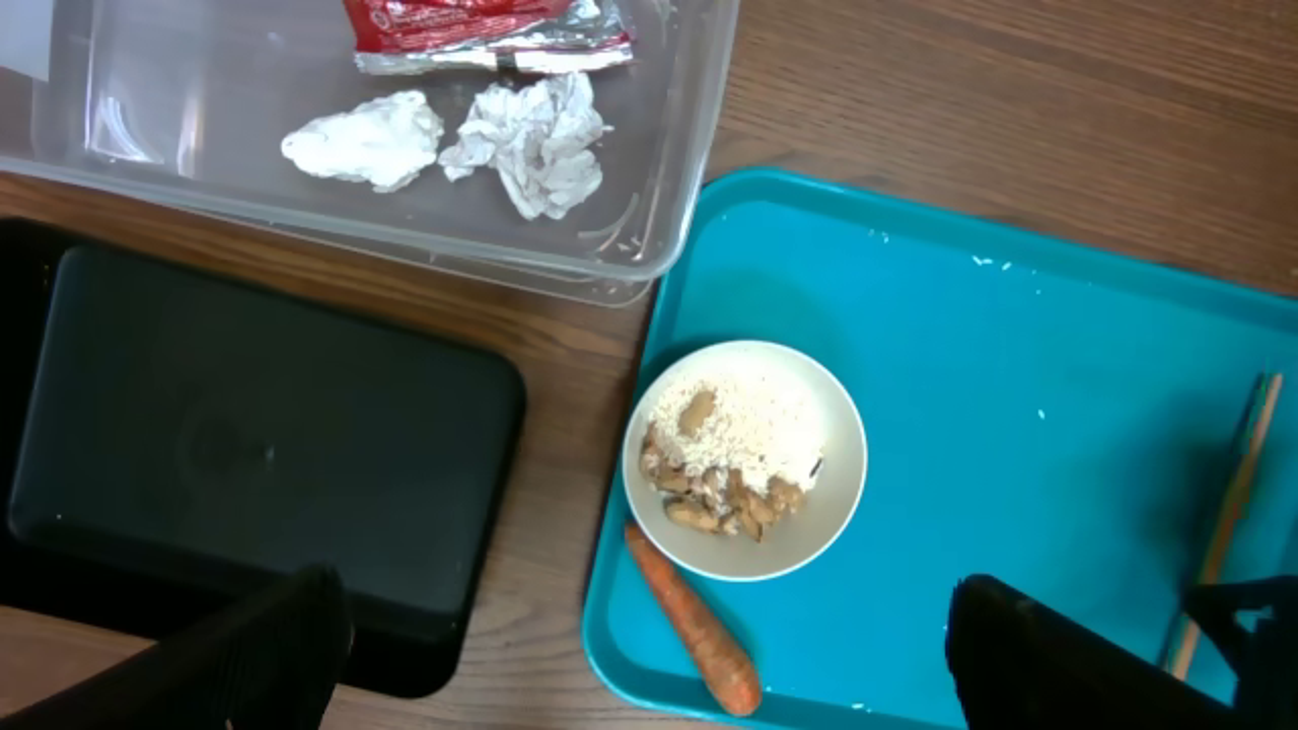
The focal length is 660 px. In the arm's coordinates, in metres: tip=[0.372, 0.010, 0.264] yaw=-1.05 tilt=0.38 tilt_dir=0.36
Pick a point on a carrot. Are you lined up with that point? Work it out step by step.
Carrot: pixel (727, 670)
Spot straight below the gripper: (618, 387)
Gap right in the image ≈ 0.059 m
Gap up in the image ≈ -0.149 m
Image right, in the arm's axes = (cos(yaw), sin(yaw)) = (cos(-1.05), sin(-1.05)) = (0.498, -0.867)
Image up, in the arm's axes = (-sin(yaw), cos(yaw)) = (0.867, 0.498)
Move = gap right × image right + gap up × image up = 0.059 × (0.498, -0.867) + (-0.149) × (0.867, 0.498) = (-0.100, -0.125) m
New position = tip + move = (0.372, 0.010) + (-0.100, -0.125) = (0.272, -0.115) m
Distance to move = √((-0.100)² + (-0.125)²) = 0.160 m
Lined up (within 0.02 m)? 0.160 ≥ 0.02, so no
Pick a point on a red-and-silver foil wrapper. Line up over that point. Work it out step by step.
Red-and-silver foil wrapper: pixel (530, 37)
Spot straight below the gripper: (618, 387)
Gap right in the image ≈ -0.042 m
Gap up in the image ≈ 0.167 m
Image right, in the arm's axes = (cos(yaw), sin(yaw)) = (cos(-1.05), sin(-1.05)) = (0.498, -0.867)
Image up, in the arm's axes = (-sin(yaw), cos(yaw)) = (0.867, 0.498)
Move = gap right × image right + gap up × image up = -0.042 × (0.498, -0.867) + 0.167 × (0.867, 0.498) = (0.124, 0.120) m
New position = tip + move = (0.372, 0.010) + (0.124, 0.120) = (0.496, 0.130) m
Distance to move = √(0.124² + 0.120²) = 0.173 m
Lined up before the move (within 0.02 m)? 0.173 ≥ 0.02, so no
